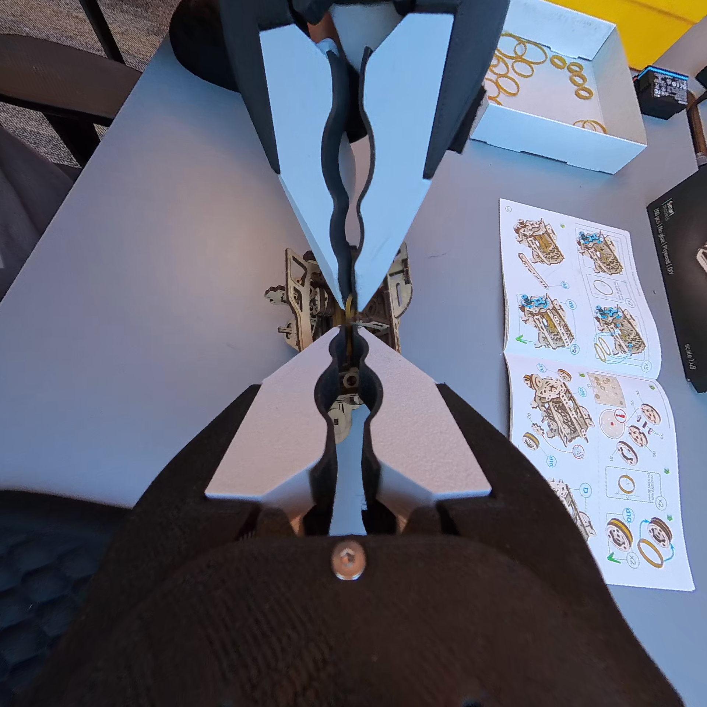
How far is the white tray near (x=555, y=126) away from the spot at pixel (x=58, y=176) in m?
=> About 0.465 m apart.
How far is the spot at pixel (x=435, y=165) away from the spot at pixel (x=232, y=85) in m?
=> About 0.267 m apart.
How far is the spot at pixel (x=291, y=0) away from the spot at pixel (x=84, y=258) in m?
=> About 0.201 m apart.
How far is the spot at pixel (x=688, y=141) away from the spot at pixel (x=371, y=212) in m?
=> About 0.509 m apart.
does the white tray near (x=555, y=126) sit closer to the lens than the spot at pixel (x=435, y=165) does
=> nope
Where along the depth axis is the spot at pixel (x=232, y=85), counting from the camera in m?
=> Roughly 0.259 m from the viewpoint.
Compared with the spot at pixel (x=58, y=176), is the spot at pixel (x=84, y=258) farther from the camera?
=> nope
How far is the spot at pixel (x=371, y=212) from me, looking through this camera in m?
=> It's 0.115 m away.
